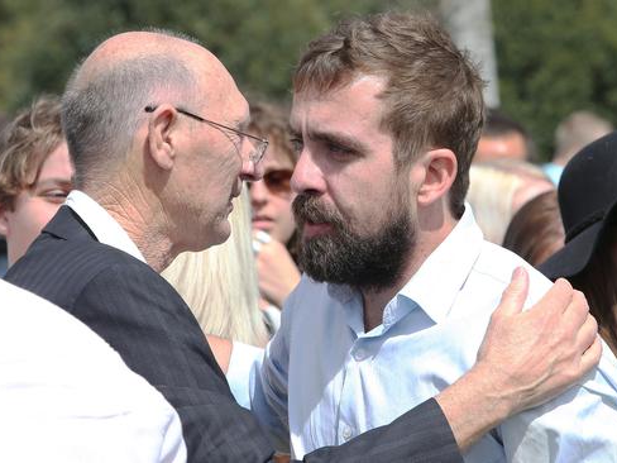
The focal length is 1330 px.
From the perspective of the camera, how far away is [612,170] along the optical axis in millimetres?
3575

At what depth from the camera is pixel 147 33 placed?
9.60 ft

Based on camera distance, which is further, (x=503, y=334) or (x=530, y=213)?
(x=530, y=213)

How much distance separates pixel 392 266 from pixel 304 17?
12580 mm

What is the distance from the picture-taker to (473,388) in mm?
2558

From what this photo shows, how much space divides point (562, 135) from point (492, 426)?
24.9ft

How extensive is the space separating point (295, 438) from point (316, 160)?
0.63 metres

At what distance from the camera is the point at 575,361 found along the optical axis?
260cm

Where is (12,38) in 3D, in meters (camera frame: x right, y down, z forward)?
(-5.45, -3.54, 24.54)

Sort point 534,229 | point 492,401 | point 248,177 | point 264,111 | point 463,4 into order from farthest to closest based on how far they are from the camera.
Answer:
point 463,4, point 264,111, point 534,229, point 248,177, point 492,401

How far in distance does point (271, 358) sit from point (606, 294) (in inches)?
37.5

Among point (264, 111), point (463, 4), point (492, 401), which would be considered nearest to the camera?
point (492, 401)

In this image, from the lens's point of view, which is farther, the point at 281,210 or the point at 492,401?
the point at 281,210

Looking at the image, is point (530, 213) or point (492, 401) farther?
point (530, 213)

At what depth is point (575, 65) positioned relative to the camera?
52.0 feet

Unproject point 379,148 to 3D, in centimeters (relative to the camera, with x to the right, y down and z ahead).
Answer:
(15, -17, 280)

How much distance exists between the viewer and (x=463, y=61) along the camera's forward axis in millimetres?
2880

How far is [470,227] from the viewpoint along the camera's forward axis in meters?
2.92

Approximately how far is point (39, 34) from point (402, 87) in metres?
13.0

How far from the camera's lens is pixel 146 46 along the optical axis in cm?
285

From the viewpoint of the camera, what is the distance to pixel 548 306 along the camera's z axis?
2.64m

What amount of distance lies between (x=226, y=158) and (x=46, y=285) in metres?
0.54

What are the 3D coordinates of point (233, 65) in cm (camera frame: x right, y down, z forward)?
(-79, -175, 1400)
